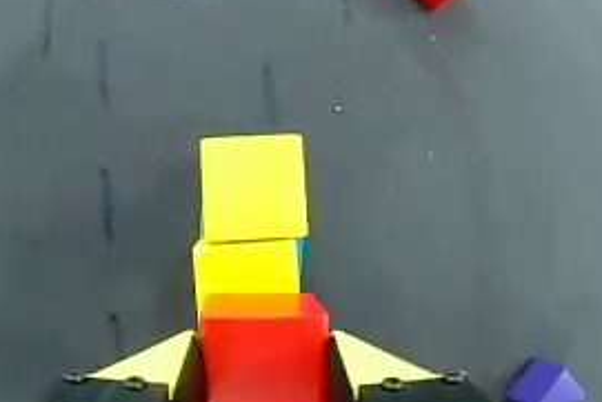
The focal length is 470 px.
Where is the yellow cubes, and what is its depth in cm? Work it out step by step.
Location: (256, 187)
Edges: (201, 191), (305, 186)
Apparent size = sqrt((305 - 201)**2 + (191 - 186)**2) = 104 px
Real size ~ 3.0 cm
Depth = focal length * real size / apparent size = 470 * 3.0 / 104 = 13.6 cm
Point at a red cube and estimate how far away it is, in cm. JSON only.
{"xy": [263, 363], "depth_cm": 10.4}
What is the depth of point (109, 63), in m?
0.226
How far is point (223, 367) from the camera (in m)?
0.103
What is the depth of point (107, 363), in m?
0.207
